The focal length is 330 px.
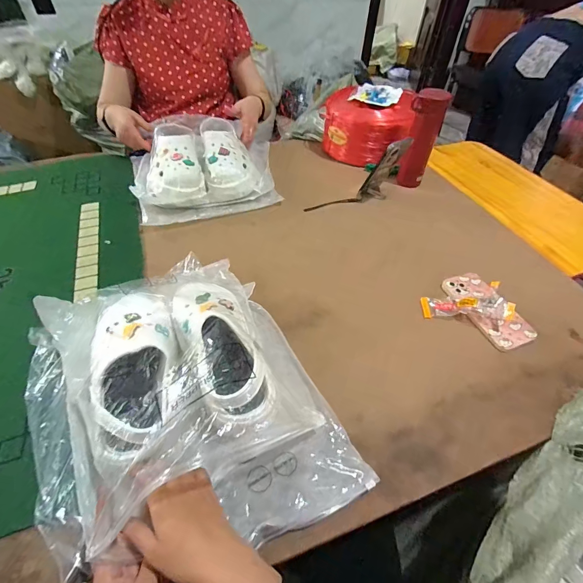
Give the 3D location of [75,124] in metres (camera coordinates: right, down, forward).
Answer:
(-1.017, -0.787, 1.550)

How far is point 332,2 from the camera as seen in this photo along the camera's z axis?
1.959 metres

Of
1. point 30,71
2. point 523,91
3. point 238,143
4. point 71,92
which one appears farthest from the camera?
point 30,71

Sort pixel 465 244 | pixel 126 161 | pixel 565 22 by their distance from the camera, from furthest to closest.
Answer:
pixel 565 22 > pixel 126 161 > pixel 465 244

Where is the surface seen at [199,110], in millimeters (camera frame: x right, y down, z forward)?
(-282, -557, 1011)

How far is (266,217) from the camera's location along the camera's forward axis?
0.746 metres

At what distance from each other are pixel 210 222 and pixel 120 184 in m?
0.249

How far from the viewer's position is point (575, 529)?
380mm

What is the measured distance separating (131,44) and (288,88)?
4.775 feet

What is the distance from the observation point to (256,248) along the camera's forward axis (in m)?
0.687

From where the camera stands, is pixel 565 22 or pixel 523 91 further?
pixel 523 91

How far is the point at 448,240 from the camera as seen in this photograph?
0.688 m

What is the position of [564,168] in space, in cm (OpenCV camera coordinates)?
(118.4, -53.5, 142.7)

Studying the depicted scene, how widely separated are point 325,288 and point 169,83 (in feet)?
2.639

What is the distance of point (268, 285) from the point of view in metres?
0.606

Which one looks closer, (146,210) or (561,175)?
(146,210)

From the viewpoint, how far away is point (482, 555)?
412 millimetres

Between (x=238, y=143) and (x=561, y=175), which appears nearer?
(x=238, y=143)

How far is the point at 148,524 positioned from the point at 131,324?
0.772ft

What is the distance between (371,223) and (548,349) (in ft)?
1.318

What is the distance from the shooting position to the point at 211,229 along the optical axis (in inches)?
28.09

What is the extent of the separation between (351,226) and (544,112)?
3.406 ft

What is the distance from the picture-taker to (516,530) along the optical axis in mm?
412
